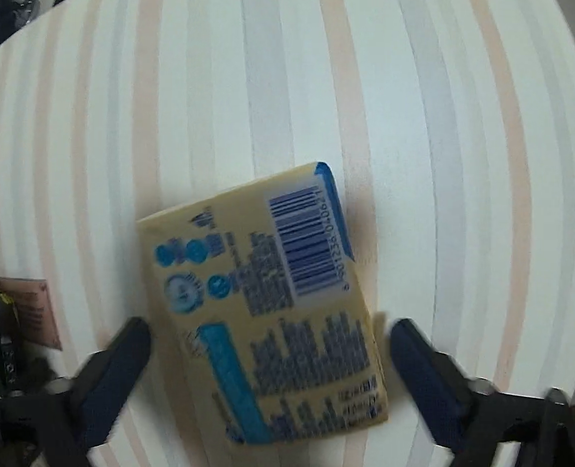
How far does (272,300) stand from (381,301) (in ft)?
0.21

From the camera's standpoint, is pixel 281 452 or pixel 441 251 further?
pixel 281 452

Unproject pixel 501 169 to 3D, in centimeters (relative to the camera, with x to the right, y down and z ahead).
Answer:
(10.6, -3.1, 12.2)

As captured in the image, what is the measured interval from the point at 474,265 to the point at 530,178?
0.06 m

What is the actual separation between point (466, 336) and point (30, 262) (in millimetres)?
268

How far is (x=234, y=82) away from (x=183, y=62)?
1.23 inches

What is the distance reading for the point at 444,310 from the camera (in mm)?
132

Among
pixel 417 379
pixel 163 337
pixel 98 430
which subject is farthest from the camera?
pixel 163 337

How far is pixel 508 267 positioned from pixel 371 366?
93 mm

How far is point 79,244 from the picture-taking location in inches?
5.79

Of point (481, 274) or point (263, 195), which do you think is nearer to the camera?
point (263, 195)

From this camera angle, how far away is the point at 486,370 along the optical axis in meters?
0.13

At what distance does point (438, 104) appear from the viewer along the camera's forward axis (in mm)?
122

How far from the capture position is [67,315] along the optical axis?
0.506ft

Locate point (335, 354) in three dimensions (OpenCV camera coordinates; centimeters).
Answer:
(1.6, 4.0, 9.5)

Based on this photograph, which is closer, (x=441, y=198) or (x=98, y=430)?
(x=98, y=430)

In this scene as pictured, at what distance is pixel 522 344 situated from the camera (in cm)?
12.9

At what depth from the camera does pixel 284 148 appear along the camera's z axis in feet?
0.43

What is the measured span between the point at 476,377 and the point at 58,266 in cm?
25.4

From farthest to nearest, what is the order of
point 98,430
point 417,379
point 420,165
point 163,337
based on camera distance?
point 163,337 → point 420,165 → point 417,379 → point 98,430

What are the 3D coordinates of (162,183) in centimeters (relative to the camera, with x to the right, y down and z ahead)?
(-6.0, -2.4, 13.9)

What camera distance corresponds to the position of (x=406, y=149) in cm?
12.7

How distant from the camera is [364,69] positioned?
4.88 inches
